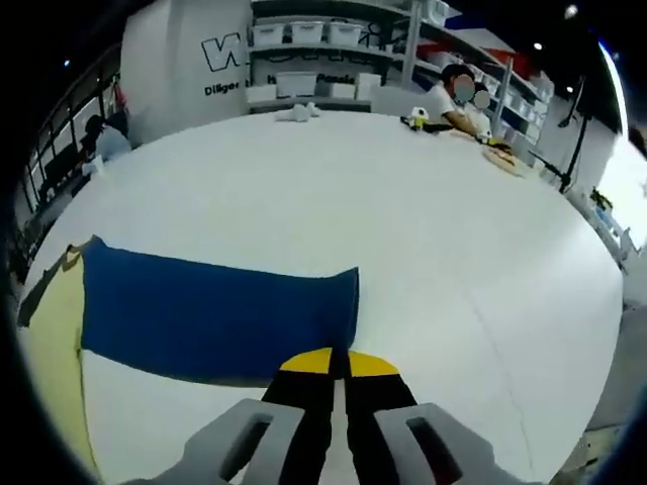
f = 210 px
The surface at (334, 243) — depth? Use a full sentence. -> Along the camera's viewing axis, the surface at (334, 243) is 22 cm out.
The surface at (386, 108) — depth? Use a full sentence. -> Along the camera's viewing axis, the surface at (386, 108) is 88 cm out.
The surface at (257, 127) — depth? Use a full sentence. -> Along the camera's viewing axis, the surface at (257, 127) is 56 cm out.
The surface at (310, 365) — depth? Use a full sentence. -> Along the camera's viewing axis, the surface at (310, 365) is 9 cm out.
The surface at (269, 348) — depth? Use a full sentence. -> Along the camera's viewing axis, the surface at (269, 348) is 13 cm out.
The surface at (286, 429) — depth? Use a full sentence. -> Along the camera's viewing axis, the surface at (286, 429) is 5 cm out.
